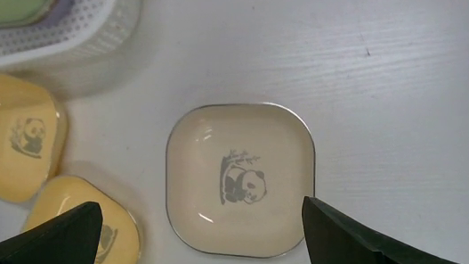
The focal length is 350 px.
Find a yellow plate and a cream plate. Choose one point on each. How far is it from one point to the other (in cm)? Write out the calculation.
Yellow plate: at (11, 140), depth ≈ 44.7 cm
Cream plate: at (240, 160), depth ≈ 36.2 cm
Offset in the image plane ≈ 28.8 cm
Depth offset = 44.7 − 36.2 = 8.5 cm
Distance = √(offset in the image plane² + depth offset²) = √(28.8² + 8.5²) = 30.0 cm
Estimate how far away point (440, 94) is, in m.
0.312
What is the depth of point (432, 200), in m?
0.313
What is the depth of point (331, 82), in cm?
33.9
